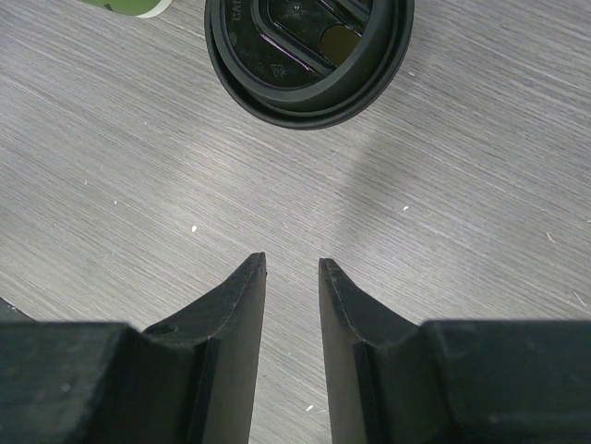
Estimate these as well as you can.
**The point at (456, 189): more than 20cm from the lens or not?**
Yep

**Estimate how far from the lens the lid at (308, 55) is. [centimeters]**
14.1cm

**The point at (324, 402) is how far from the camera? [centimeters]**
31.1cm

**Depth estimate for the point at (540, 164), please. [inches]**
9.1in

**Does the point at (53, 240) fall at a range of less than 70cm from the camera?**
Yep

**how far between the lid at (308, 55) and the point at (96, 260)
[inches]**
11.8in

